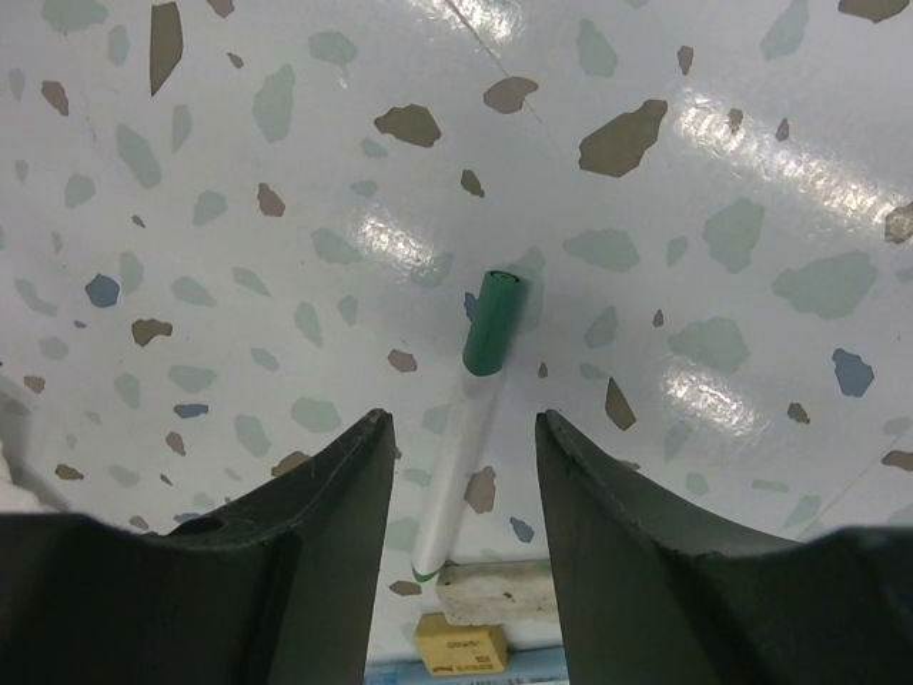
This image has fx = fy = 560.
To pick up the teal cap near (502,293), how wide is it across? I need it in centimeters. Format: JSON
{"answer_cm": 1.3}

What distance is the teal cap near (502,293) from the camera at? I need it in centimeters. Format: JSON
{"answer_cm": 16.4}

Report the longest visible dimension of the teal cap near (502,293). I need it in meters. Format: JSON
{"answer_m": 0.033}

